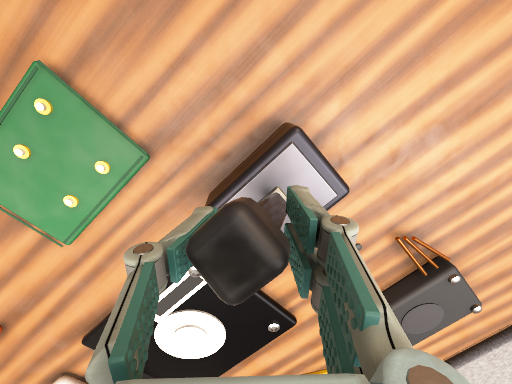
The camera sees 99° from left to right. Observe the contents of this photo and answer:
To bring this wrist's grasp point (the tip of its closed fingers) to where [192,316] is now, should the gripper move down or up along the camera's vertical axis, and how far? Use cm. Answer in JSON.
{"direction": "down", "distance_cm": 17.5}

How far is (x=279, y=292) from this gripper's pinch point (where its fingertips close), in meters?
0.283

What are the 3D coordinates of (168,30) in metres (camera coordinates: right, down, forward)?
(-0.089, -0.165, 0.223)

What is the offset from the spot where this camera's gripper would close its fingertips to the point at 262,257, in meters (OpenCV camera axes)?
(0.008, 0.002, -0.047)

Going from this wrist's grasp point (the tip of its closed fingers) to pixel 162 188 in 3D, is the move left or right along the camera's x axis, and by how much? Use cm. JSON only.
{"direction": "left", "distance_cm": 11.6}

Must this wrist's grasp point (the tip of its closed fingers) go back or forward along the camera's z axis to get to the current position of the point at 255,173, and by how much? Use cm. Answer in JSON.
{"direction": "forward", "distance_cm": 9.5}

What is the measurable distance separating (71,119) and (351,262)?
307 millimetres

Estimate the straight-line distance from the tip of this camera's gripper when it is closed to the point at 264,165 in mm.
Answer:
105

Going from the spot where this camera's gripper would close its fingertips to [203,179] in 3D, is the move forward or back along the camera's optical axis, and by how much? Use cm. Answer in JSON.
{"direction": "forward", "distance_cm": 15.6}

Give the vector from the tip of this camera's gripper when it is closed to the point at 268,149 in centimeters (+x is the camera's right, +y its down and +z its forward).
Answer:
(1.9, -6.5, 9.3)

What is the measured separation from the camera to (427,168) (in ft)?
0.981

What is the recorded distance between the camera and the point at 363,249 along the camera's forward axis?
1.129 feet

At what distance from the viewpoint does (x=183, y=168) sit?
0.277 meters

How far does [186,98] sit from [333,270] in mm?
242

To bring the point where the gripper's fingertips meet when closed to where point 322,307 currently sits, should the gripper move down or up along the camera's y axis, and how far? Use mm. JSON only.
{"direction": "down", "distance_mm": 25}

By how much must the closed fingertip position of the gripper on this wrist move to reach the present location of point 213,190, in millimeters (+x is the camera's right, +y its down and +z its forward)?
(-48, -24, 148)

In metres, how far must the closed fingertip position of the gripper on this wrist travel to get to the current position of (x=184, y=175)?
0.180

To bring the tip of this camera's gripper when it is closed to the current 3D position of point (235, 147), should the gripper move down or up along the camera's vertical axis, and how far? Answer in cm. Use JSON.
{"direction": "up", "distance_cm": 7.8}

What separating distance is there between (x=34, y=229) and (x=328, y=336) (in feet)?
1.236

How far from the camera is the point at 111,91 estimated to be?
24.0 centimetres
